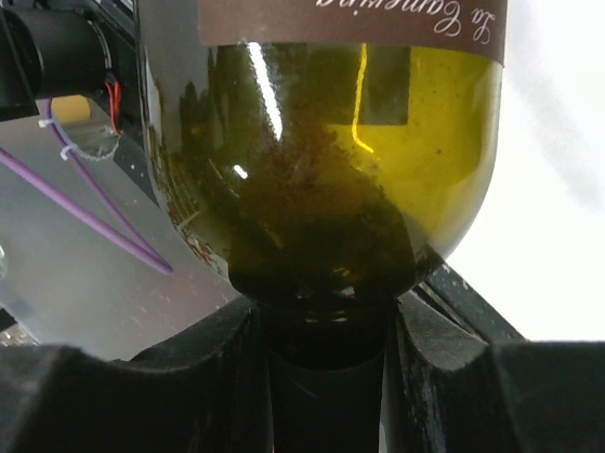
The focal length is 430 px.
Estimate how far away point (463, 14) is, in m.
0.073
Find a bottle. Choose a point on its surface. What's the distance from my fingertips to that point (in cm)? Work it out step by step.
Where the fingertips would meet: at (331, 271), depth ≈ 14.9 cm
Bottle: at (320, 88), depth ≈ 6.7 cm
Ahead = object depth - fingertip depth = 6.7 - 14.9 = -8.2 cm
Right of the fingertips ≈ 0.2 cm
Down from the fingertips ≈ -4.0 cm
Distance = √(ahead² + right² + down²) = √((-8.2)² + 0.2² + (-4.0)²) = 9.1 cm
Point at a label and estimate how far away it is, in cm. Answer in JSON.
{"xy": [444, 1], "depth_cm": 7.0}
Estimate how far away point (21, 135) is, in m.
0.427
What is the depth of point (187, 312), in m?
0.424
